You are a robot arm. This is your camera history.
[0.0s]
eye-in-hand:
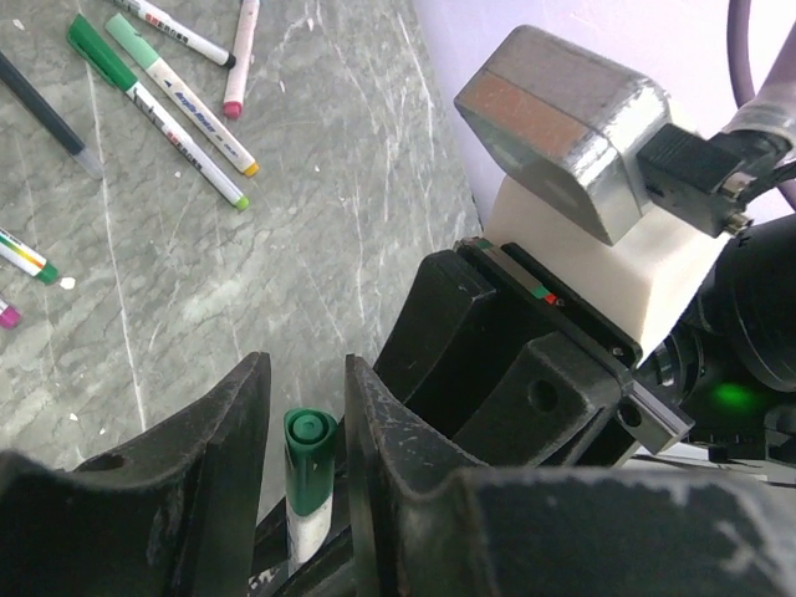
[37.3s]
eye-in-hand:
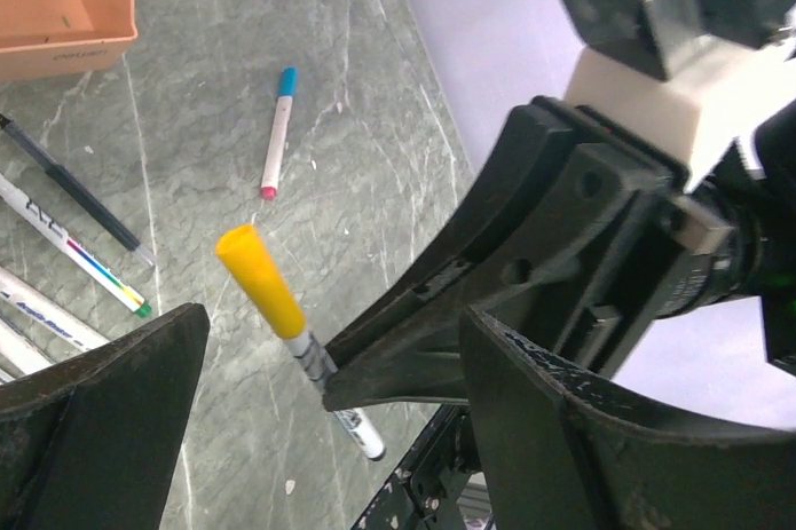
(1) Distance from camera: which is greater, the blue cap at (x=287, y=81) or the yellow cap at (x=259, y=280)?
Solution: The blue cap
